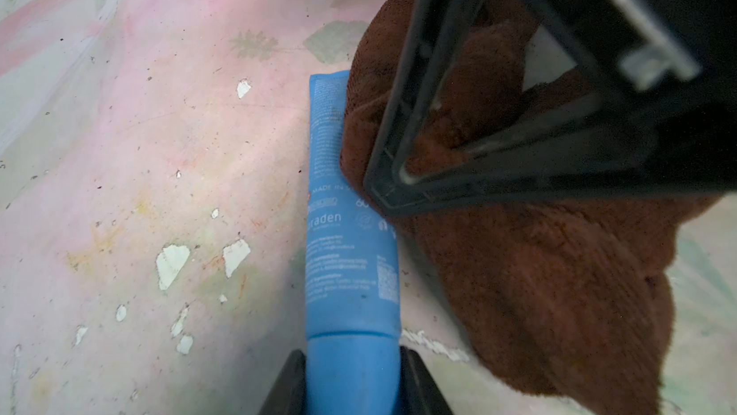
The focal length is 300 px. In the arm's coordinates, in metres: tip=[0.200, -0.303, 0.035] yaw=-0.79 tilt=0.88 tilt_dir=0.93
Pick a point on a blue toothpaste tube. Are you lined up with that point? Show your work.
Blue toothpaste tube: at (345, 332)
Where the gripper would land if lowered vertically: (353, 351)
Offset right in the image ≈ 0.001 m
Offset up in the image ≈ 0.006 m
Image right, in the arm's axes = (cos(yaw), sin(yaw)) = (cos(-0.79), sin(-0.79)) = (0.704, -0.710)
Image up, in the arm's axes = (-sin(yaw), cos(yaw)) = (0.710, 0.704)
Move = offset right × image right + offset up × image up = 0.001 × (0.704, -0.710) + 0.006 × (0.710, 0.704) = (0.005, 0.004) m
New position = tip + move = (0.200, -0.303) + (0.005, 0.004) = (0.205, -0.299) m
Distance to move = √(0.005² + 0.004²) = 0.006 m
Lined up (within 0.02 m)? 0.006 < 0.02, so yes
